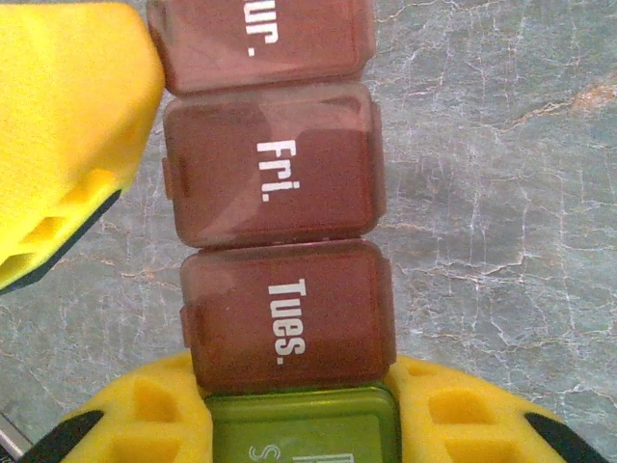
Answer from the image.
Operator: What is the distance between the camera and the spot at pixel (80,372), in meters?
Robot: Roughly 0.292 meters.
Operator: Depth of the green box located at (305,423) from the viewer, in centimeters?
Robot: I'd estimate 6.0 centimeters.
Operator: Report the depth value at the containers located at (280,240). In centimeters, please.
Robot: Approximately 7.0 centimeters.
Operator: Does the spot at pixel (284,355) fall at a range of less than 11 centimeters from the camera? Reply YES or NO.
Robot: YES
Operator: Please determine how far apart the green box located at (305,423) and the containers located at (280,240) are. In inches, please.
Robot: Looks like 1.2 inches.
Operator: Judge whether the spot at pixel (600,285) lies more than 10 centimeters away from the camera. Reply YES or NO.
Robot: YES
